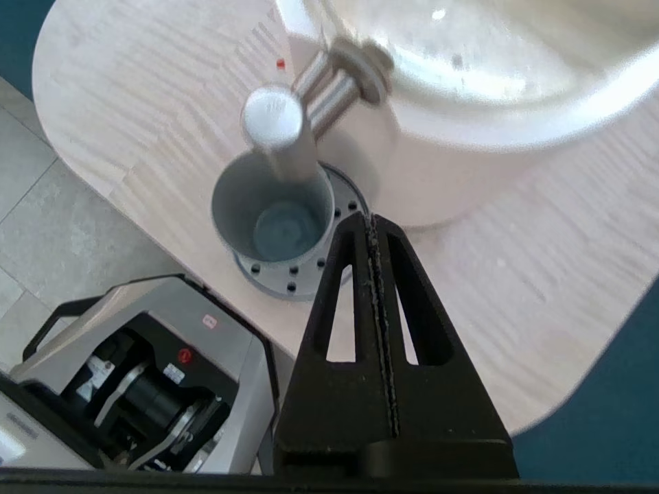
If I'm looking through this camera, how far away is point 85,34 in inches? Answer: 17.8
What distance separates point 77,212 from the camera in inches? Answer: 49.6
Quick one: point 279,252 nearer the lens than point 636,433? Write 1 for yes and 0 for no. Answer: 1
